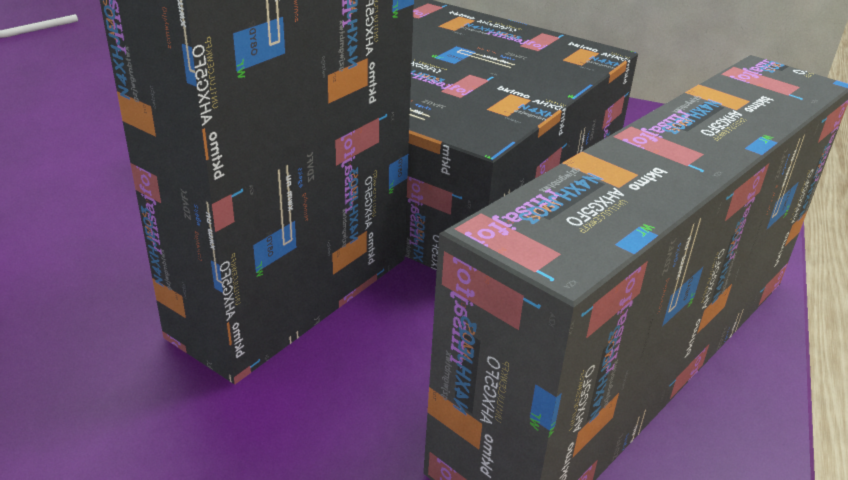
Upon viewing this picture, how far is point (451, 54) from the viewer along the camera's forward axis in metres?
0.373

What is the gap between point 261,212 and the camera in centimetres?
24.9

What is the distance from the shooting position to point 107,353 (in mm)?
282

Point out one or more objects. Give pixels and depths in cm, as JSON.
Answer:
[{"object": "box", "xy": [619, 275], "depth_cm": 18.4}]

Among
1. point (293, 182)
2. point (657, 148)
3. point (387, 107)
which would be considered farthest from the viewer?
point (387, 107)

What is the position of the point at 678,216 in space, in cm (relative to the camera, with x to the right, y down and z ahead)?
(6.6, -0.6, 20.3)

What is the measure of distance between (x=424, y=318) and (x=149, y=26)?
149 mm

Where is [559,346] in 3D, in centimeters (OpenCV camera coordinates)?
(3.1, 2.4, 18.0)

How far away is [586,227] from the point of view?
0.197 m

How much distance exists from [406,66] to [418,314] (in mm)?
95

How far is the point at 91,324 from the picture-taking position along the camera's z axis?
295mm

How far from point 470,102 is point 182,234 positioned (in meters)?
0.137

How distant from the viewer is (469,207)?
30.5 centimetres

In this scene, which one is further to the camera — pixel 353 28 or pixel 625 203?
pixel 353 28

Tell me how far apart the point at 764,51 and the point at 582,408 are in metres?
0.364

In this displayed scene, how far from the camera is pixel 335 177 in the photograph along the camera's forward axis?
0.274 meters

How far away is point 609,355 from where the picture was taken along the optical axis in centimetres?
20.4

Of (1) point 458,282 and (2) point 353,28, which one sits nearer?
(1) point 458,282
